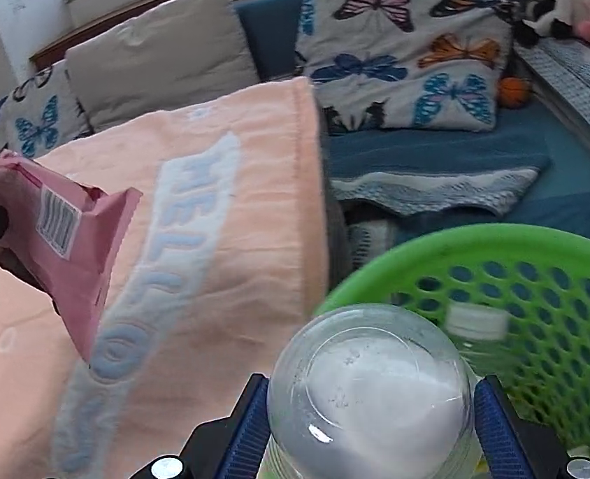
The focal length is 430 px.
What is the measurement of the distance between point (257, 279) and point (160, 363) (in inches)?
3.36

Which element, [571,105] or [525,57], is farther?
[525,57]

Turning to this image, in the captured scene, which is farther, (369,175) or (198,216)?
(369,175)

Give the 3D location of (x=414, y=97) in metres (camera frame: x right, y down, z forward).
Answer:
(0.283, -0.354, 0.992)

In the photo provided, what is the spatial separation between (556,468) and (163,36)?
1305 mm

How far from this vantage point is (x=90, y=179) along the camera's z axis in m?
0.506

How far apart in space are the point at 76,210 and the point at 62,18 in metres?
2.218

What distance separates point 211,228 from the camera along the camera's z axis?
1.156 feet

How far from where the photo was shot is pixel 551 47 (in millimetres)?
892

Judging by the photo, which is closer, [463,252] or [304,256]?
[463,252]

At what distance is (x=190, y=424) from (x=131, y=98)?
1.213 m

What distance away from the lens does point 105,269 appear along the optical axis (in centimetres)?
16.6

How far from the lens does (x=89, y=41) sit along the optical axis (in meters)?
1.190

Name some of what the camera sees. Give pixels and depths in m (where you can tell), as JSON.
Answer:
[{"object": "clear plastic cup", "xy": [370, 408]}, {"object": "plastic bottle", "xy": [475, 324], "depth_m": 0.252}]

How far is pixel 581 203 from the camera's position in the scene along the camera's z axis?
0.667 m

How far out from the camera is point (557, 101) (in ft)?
2.958

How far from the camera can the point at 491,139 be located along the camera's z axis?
2.934 feet

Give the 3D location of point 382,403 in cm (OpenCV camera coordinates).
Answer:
(2.3, 4.4, 10.9)
